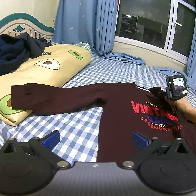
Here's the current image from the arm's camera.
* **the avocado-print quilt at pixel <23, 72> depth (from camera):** 43.5 cm
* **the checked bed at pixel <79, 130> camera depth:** 34.6 cm
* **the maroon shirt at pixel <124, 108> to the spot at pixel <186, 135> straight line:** 31.5 cm
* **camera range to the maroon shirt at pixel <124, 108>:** 46.7 cm
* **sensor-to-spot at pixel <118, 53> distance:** 139.5 cm
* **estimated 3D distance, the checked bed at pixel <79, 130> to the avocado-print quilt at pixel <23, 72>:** 38.3 cm
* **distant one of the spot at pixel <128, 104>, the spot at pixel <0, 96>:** the spot at pixel <128, 104>
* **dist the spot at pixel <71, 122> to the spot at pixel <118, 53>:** 128.1 cm
